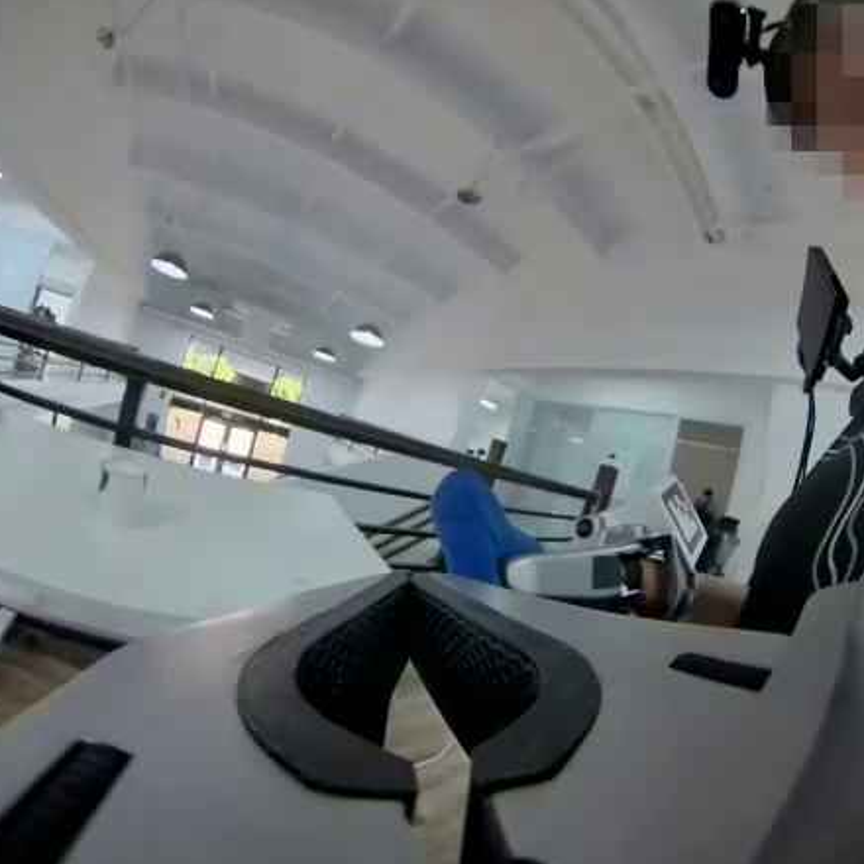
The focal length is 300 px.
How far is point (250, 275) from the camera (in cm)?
518.0
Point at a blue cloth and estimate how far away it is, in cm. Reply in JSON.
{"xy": [480, 542], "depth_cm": 17.1}
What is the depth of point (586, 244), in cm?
280.4
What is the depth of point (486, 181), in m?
2.60
